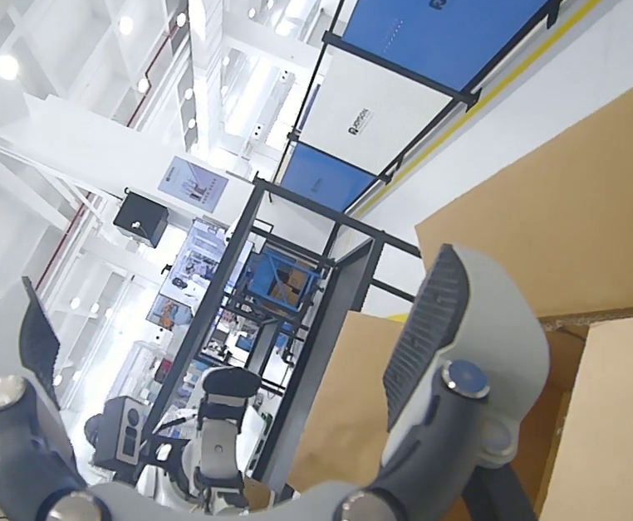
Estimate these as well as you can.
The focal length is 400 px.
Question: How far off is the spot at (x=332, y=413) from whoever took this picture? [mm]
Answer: 483mm

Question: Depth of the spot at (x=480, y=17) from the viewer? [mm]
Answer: 2353mm

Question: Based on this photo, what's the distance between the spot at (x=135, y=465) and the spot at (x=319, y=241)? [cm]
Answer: 379.0cm

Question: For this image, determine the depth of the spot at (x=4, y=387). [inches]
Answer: 2.8in

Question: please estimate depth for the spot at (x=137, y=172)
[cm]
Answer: 359.4cm

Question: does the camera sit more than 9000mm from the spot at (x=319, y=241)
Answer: Nope

